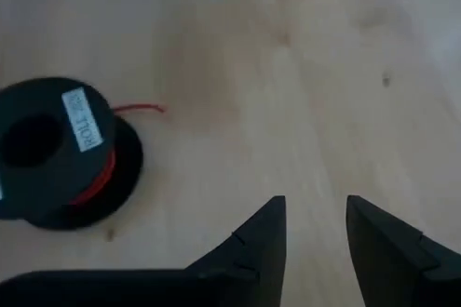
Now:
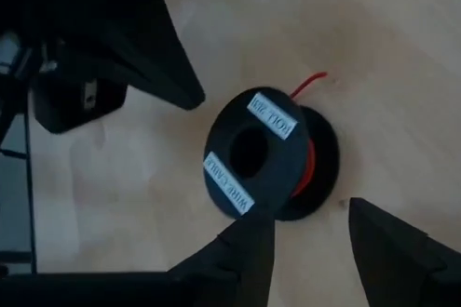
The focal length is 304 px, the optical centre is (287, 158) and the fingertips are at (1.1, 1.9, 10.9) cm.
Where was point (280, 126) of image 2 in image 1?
[85, 136]
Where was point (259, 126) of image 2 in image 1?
[62, 120]
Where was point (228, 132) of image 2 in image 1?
[19, 108]
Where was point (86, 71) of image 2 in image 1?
out of view
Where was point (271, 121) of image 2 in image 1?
[79, 125]
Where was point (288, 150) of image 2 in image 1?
[79, 163]
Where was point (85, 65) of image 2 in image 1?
out of view
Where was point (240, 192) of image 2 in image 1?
out of view
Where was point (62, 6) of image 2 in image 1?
out of view
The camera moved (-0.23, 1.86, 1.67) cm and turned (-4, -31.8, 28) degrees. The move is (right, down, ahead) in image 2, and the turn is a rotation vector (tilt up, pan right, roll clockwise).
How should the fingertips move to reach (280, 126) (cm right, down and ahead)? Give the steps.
Same point in image 1: (85, 136)
Lens distortion: small
Without the rotation = (85, 136) rotated by (4, 31.8, -28) degrees = (278, 165)
Shift in y = 165 − 126 = 39 px
Pixels from centre = 165 − 158 = 7 px
Depth = (focal length × move down − pixels from centre × move ahead) / shift = (304 × 1.86 − 7 × 1.67) / 39 = (565.44 − 11.69) / 39 = 553.75 / 39 = 14.2 cm
Right of the camera = (x − centre x) × depth / focal length = (280 − 287) × 14.2 / 304 = -0.3 cm
Down from the camera = (y − centre y) × depth / focal length = (126 − 158) × 14.2 / 304 = -1.5 cm
From the fingertips = (right, down, depth) − fingertips = (-0.3, -1.5, 14.2) − (1.1, 1.9, 10.9) = (-1.4, -3.4, 3.3) cm
Between the fingers? no
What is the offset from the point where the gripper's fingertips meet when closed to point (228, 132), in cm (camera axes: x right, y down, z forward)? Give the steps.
Same point in image 1: (19, 108)
Lens distortion: small
Without the rotation = (19, 108) rotated by (4, 31.8, -28) degrees = (232, 167)
Shift in y = 167 − 132 = 35 px
Pixels from centre = 167 − 158 = 9 px
Depth = (focal length × move down − pixels from centre × move ahead) / shift = (304 × 1.86 − 9 × 1.67) / 35 = (565.44 − 15.03) / 35 = 550.41 / 35 = 15.7 cm
Right of the camera = (x − centre x) × depth / focal length = (228 − 287) × 15.7 / 304 = -3.0 cm
Down from the camera = (y − centre y) × depth / focal length = (132 − 158) × 15.7 / 304 = -1.3 cm
From the fingertips = (right, down, depth) − fingertips = (-3.0, -1.3, 15.7) − (1.1, 1.9, 10.9) = (-4.1, -3.2, 4.8) cm
Between the fingers? no
